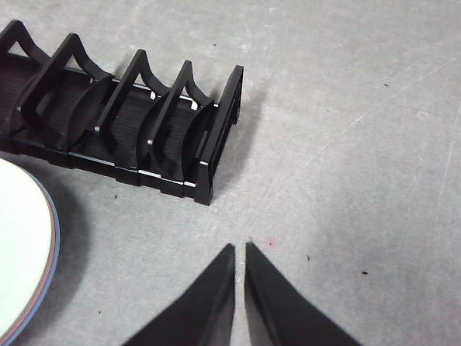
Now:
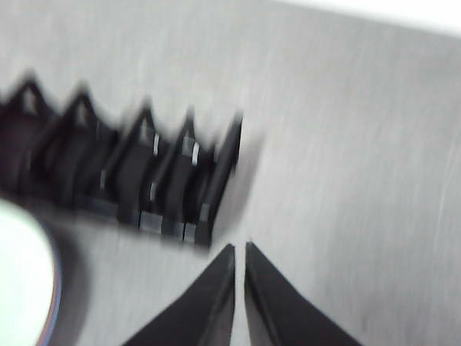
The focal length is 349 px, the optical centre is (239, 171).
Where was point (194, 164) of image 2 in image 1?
[192, 118]
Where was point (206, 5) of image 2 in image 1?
out of view
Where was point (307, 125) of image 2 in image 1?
[311, 78]
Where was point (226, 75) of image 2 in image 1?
[226, 25]
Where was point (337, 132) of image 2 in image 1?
[343, 85]
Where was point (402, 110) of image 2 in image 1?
[412, 62]
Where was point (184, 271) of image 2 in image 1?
[184, 226]
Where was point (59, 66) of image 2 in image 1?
[49, 16]
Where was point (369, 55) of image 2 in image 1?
[379, 3]
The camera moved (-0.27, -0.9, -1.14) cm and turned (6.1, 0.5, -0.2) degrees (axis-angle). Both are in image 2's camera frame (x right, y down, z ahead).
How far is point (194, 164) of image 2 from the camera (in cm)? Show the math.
In image 1: (192, 118)
Lens distortion: small
Without the rotation = (192, 118) rotated by (-6.1, -0.5, 0.2) degrees = (190, 155)
Disparity in y = 155 - 164 = -9 px, too small to triangulate
Depth: about 39.8 cm
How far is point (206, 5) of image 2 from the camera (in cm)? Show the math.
In image 1: out of view, so can't triangulate
Depth: about 64.1 cm
